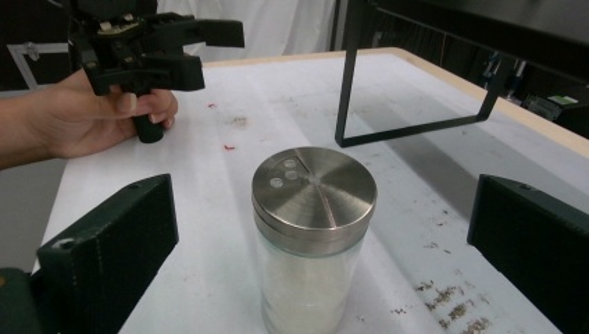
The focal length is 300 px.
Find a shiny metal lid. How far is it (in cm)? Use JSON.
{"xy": [313, 185], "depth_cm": 11.6}
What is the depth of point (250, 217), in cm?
23.7
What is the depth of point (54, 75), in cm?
155.7
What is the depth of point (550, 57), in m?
0.129
